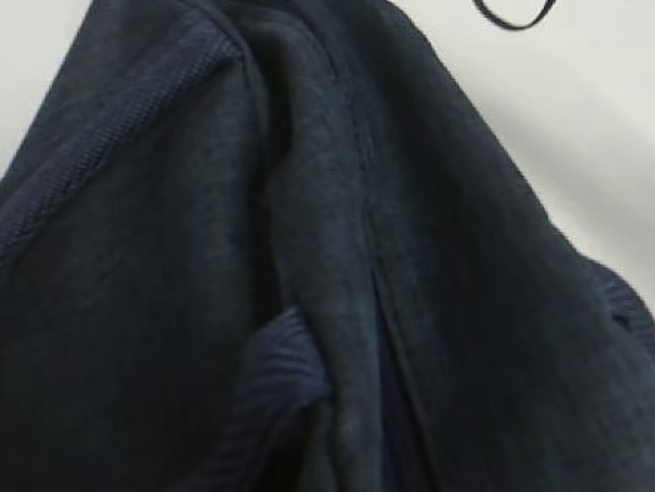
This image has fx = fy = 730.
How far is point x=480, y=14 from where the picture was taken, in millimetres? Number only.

504

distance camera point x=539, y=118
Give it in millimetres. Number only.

449

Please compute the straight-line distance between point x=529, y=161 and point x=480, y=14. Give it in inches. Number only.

5.4

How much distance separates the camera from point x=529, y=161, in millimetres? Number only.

424

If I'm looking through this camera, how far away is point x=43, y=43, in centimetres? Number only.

39.1

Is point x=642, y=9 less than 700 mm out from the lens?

yes

